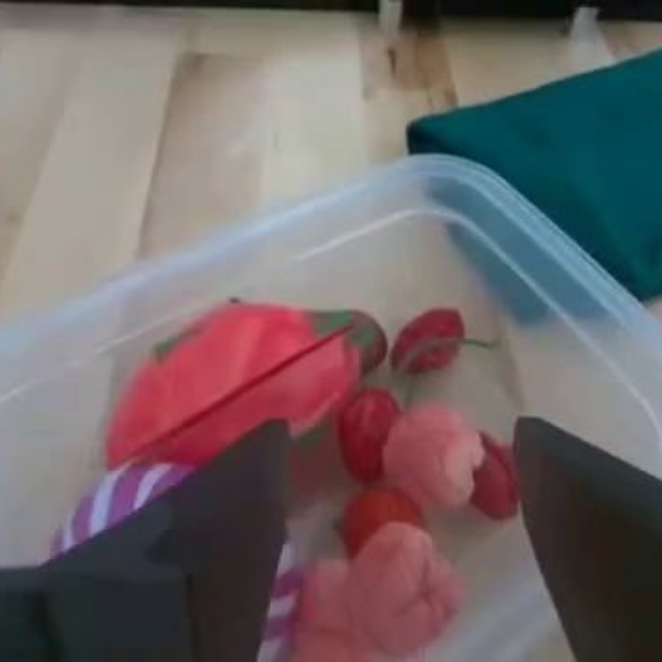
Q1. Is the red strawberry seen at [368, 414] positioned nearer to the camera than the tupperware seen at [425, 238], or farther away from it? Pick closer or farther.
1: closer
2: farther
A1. 1

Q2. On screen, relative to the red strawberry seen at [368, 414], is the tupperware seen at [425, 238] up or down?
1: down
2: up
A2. 2

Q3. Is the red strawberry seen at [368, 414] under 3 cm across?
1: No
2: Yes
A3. 2

